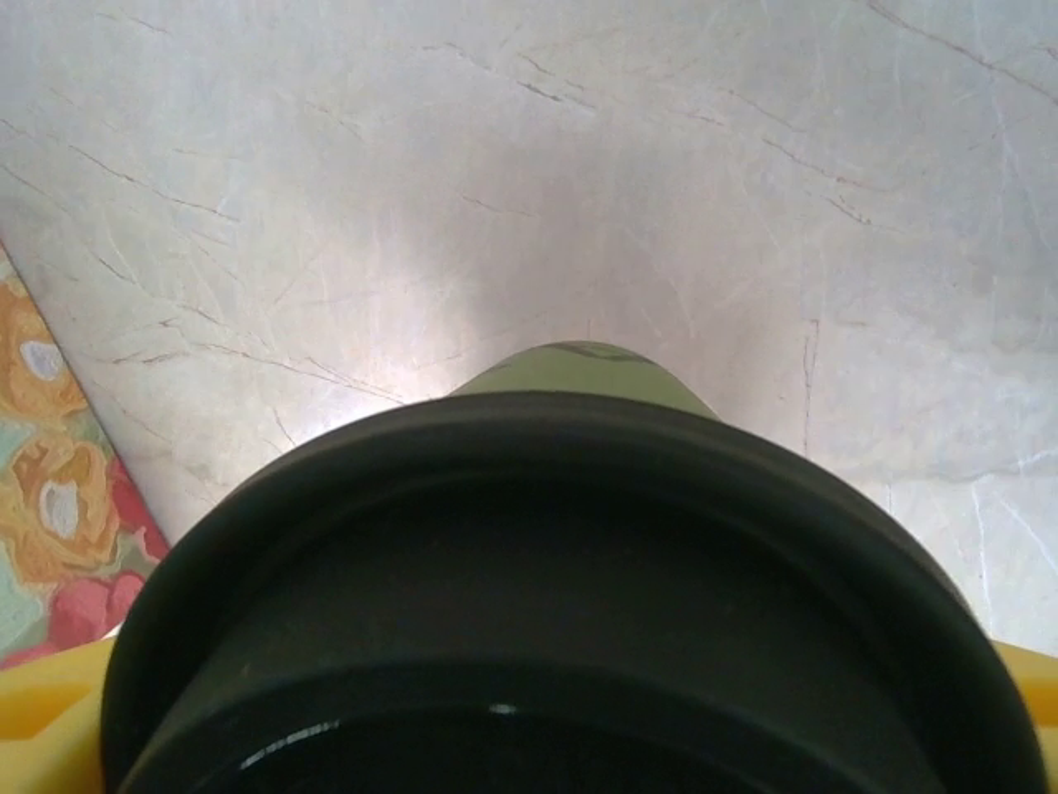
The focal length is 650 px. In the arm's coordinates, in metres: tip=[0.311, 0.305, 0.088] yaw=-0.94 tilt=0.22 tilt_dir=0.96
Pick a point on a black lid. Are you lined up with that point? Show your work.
Black lid: pixel (562, 596)
Where the gripper would land: (551, 464)
Gap right in the picture: about 0.005 m
Gap up in the picture: about 0.031 m, after correcting for the viewing angle (in raw pixels, the point is below the landing spot)
Picture right, in the arm's axes = (cos(yaw), sin(yaw)) = (cos(-0.94), sin(-0.94)) = (0.590, -0.808)
Picture up, in the arm's axes = (-sin(yaw), cos(yaw)) = (0.808, 0.590)
Move = gap right * picture right + gap up * picture up = 0.005 * (0.590, -0.808) + 0.031 * (0.808, 0.590) = (0.028, 0.014) m
Target = tip + move = (0.311, 0.305) + (0.028, 0.014) = (0.339, 0.319) m
Length of the move = sqrt(0.028^2 + 0.014^2) = 0.031 m
Lined up (within 0.02 m)? 0.031 >= 0.02, so no
